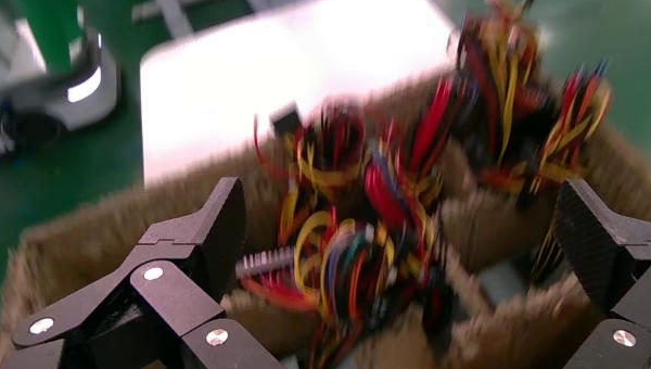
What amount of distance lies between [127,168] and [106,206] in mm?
1586

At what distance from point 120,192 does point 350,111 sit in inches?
63.35

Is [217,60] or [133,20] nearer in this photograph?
[217,60]

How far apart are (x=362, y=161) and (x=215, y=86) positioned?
0.609m

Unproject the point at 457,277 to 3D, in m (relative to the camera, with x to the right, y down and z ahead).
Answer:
(0.082, 0.057, 0.288)

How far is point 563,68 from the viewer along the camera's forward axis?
5.358 feet

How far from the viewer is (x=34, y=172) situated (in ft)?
6.249

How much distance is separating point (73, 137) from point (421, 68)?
1.682 meters

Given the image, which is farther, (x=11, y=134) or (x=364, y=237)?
(x=11, y=134)

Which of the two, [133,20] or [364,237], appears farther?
[133,20]

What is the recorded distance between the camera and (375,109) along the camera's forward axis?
14.02 inches

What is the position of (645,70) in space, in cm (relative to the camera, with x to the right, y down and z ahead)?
(112.9, -40.4, 155.0)

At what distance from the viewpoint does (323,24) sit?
933mm

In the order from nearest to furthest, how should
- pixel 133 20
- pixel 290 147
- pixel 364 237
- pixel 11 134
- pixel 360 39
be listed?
1. pixel 364 237
2. pixel 290 147
3. pixel 360 39
4. pixel 11 134
5. pixel 133 20

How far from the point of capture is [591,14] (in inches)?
71.05

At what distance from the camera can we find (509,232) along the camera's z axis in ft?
1.122

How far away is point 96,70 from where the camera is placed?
1.847 meters

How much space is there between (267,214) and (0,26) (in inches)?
73.55

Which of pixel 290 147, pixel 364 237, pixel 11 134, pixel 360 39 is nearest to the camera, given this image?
pixel 364 237

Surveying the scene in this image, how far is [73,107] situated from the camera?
6.172 ft

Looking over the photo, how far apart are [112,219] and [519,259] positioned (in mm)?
305

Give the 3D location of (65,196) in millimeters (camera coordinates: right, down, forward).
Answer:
(-926, 42, 1784)

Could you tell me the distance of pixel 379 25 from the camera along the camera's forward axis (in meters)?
0.896
